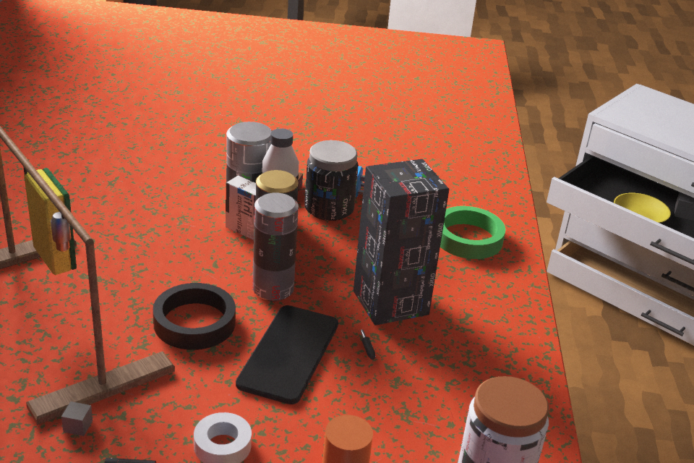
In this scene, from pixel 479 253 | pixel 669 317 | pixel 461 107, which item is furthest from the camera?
pixel 669 317

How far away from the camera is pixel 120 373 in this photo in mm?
1046

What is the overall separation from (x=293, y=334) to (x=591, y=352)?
1.63 metres

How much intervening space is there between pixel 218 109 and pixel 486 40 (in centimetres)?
64.9

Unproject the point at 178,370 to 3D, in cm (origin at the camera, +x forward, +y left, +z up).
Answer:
(107.4, 19.2, -15.9)

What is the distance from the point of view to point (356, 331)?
1155 mm

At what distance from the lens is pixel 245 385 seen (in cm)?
105.0

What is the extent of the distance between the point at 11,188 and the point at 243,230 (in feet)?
1.16

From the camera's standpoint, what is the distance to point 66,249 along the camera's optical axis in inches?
39.39

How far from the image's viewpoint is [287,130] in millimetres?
1267

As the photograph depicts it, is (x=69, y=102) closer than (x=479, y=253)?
No

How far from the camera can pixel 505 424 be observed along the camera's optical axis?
2.870ft

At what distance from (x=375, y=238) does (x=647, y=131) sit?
167.3 cm

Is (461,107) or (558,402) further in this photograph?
(461,107)

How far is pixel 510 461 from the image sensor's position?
0.89 meters

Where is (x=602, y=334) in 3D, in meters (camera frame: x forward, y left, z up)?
(2.639, -0.718, -0.289)

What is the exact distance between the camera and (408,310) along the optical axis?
1174mm
